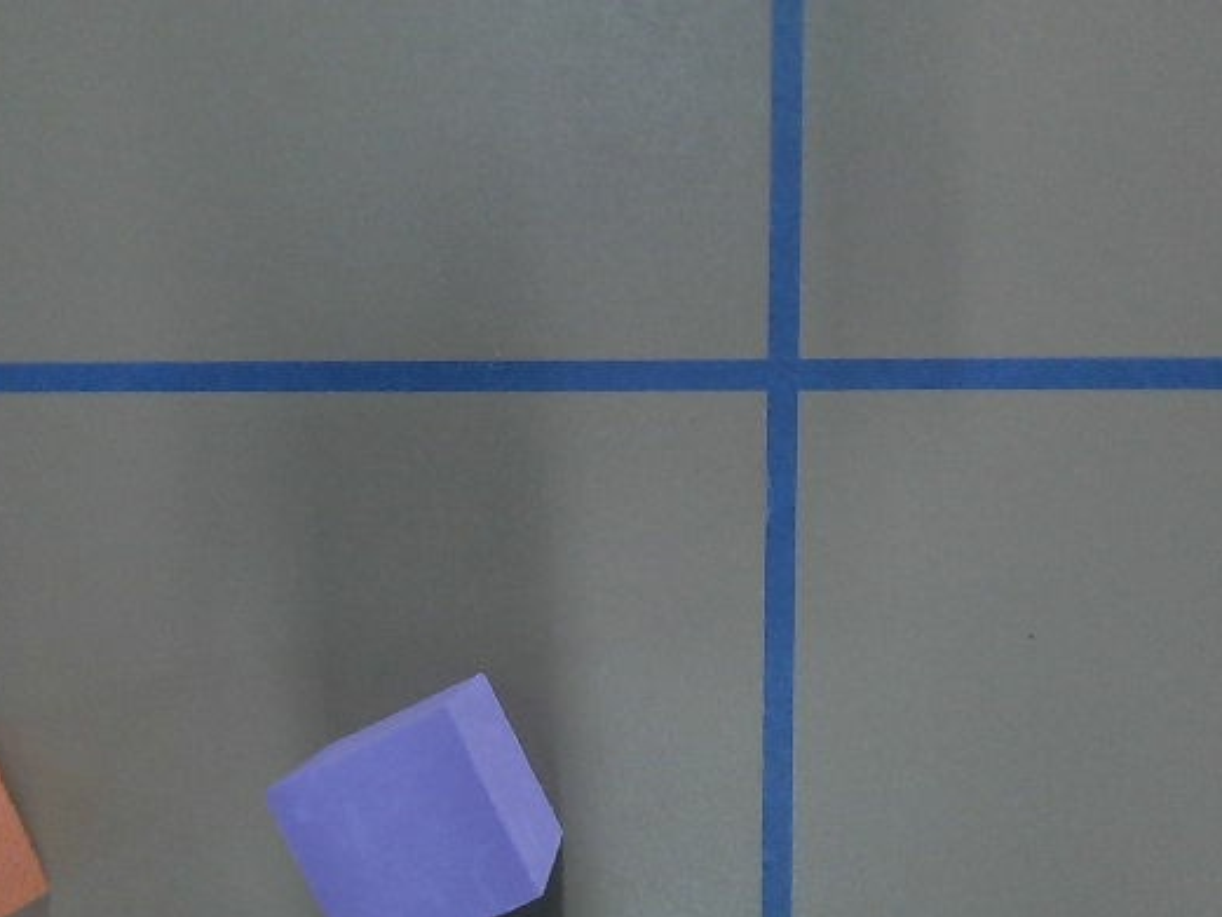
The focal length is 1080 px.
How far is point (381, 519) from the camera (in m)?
0.36
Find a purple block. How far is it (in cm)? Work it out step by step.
Position in the image: (421, 822)
Edge pixels: (308, 885), (533, 773)
Size in the image = √((533 - 308)² + (885 - 773)²) = 251 px
True size ≈ 7.7 cm
Distance = focal length × true size / size in the image = 1080 × 7.7 / 251 = 33.1 cm
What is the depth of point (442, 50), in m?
0.35
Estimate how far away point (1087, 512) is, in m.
0.35
